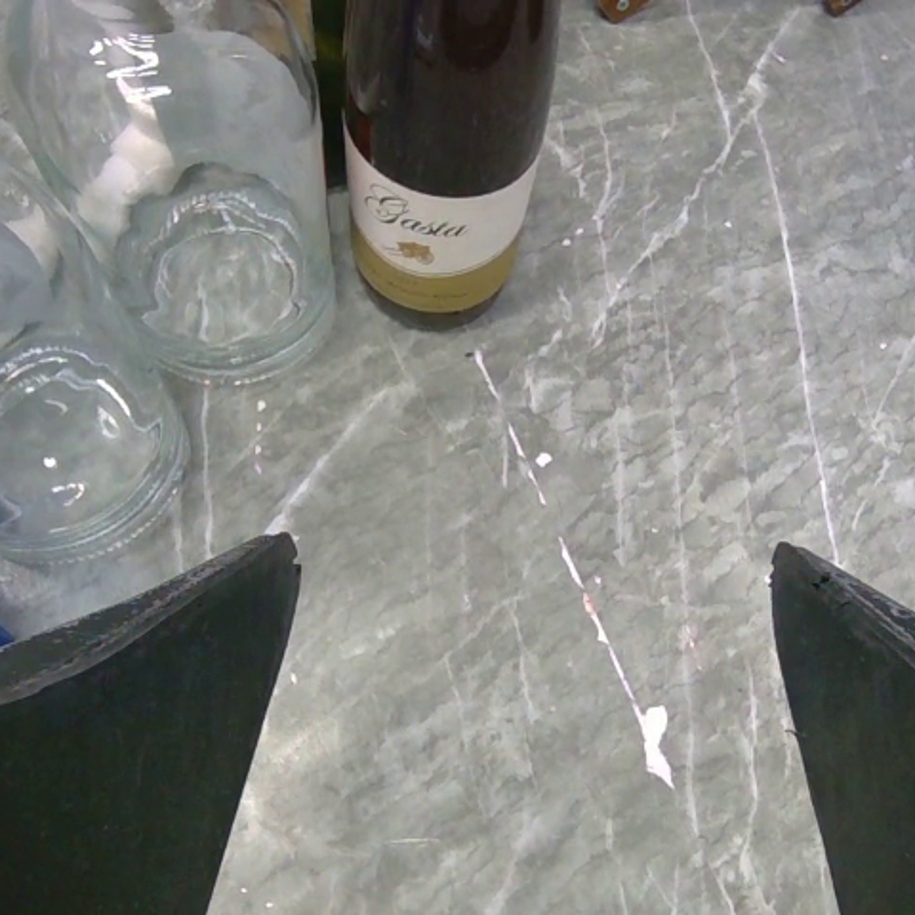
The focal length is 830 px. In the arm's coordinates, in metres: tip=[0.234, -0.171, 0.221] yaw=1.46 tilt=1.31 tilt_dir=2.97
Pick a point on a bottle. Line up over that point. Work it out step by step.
Bottle: pixel (447, 58)
Where the gripper would land: (439, 706)
Gap right in the image ≈ -0.023 m
Gap up in the image ≈ 0.171 m
Image right, in the arm's axes = (cos(yaw), sin(yaw)) = (cos(1.46), sin(1.46)) = (0.111, 0.994)
Image up, in the arm's axes = (-sin(yaw), cos(yaw)) = (-0.994, 0.111)
Move = gap right × image right + gap up × image up = -0.023 × (0.111, 0.994) + 0.171 × (-0.994, 0.111) = (-0.173, -0.004) m
Target = tip + move = (0.234, -0.171) + (-0.173, -0.004) = (0.061, -0.175) m
Length of the move = √((-0.173)² + (-0.004)²) = 0.173 m
Lined up before moving (within 0.02 m)? 0.173 ≥ 0.02, so no
